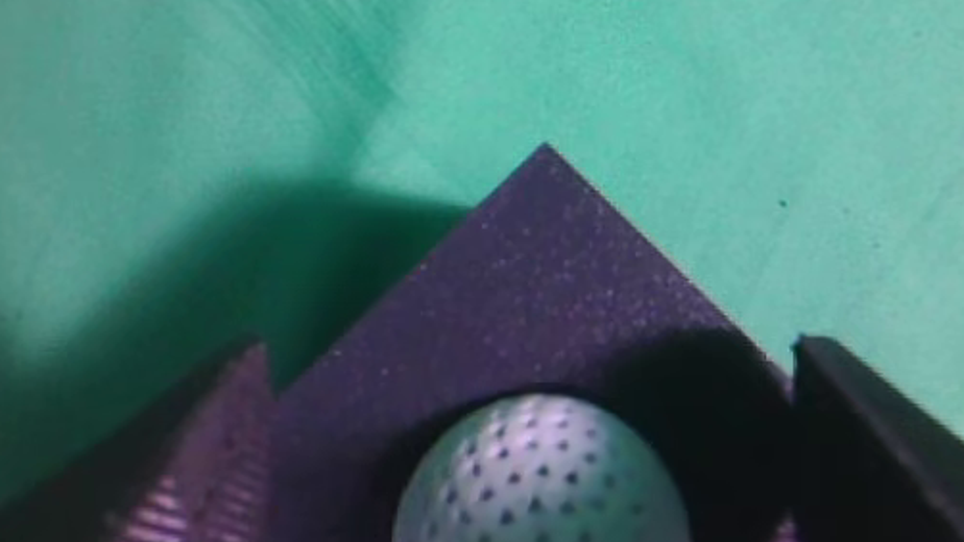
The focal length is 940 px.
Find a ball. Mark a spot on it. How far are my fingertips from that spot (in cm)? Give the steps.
Where the fingertips would meet: pixel (523, 330), depth ≈ 12.1 cm
Ball: pixel (544, 514), depth ≈ 11.9 cm
Ahead = object depth − fingertip depth = 11.9 − 12.1 = -0.2 cm
Right of the fingertips ≈ 0.3 cm
Down from the fingertips ≈ 2.3 cm
Straight-line distance = √(ahead² + right² + down²) = √((-0.2)² + 0.3² + 2.3²) = 2.3 cm
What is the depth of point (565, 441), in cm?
12.4
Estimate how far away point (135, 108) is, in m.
0.252
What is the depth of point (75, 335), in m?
0.237
